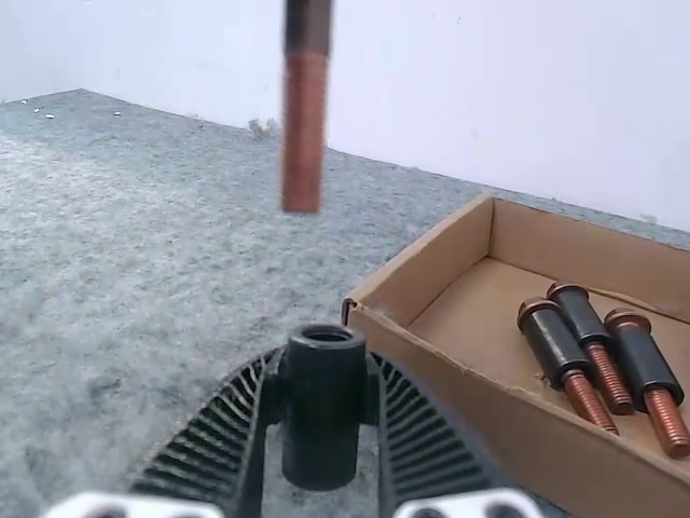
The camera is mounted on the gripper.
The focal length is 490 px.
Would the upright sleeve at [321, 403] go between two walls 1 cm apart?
no
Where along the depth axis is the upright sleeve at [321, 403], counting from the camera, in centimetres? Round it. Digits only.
12
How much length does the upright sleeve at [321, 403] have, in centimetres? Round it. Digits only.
4
